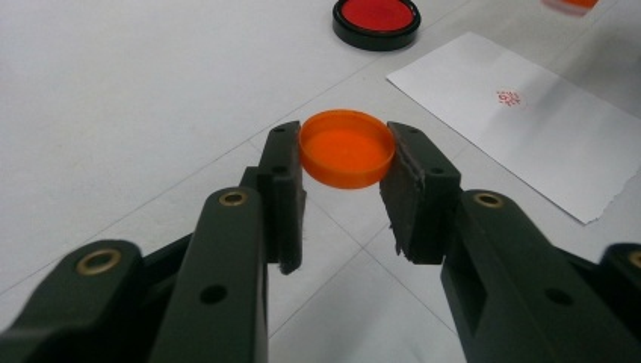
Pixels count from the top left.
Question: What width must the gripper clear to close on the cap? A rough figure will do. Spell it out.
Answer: Twenty-five millimetres.

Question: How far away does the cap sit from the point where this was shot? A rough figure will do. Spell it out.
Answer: Eighty-seven millimetres.

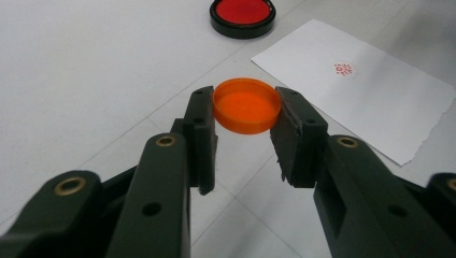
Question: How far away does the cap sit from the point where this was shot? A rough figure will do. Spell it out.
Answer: Eighty-six millimetres.

